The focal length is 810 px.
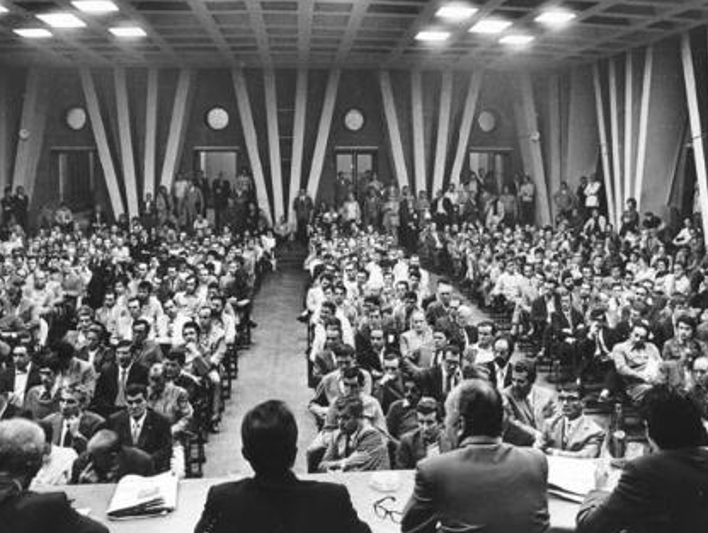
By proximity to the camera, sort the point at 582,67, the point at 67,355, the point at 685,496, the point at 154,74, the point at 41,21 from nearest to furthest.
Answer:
the point at 685,496
the point at 67,355
the point at 41,21
the point at 582,67
the point at 154,74

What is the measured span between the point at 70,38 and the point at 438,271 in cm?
788

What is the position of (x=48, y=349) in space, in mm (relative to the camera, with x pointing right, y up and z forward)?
(-3258, -888, 8684)

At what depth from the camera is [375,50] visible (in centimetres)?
1620

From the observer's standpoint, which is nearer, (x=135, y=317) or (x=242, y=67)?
(x=135, y=317)

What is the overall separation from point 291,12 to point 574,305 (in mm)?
6465

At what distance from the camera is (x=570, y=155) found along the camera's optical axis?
1771cm

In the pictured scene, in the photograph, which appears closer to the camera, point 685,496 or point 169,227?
point 685,496

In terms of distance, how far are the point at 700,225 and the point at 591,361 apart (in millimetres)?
7654

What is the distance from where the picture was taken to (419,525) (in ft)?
10.6

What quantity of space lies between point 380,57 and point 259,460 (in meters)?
14.7

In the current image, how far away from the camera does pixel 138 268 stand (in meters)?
14.7

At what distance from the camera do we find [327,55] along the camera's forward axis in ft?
56.0

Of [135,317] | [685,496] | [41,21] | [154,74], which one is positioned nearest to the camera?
[685,496]

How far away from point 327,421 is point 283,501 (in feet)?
11.5

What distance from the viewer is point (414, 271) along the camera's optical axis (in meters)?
13.7

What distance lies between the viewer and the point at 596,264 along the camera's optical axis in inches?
549

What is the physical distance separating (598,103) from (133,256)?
1005cm

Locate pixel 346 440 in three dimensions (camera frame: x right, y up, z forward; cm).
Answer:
(-6, -128, 600)

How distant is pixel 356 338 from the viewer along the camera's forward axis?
969 centimetres

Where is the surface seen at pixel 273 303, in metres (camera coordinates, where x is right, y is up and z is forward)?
(-1.40, -0.65, 14.05)

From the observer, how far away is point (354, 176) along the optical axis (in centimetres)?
2120

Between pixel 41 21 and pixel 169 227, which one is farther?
pixel 169 227
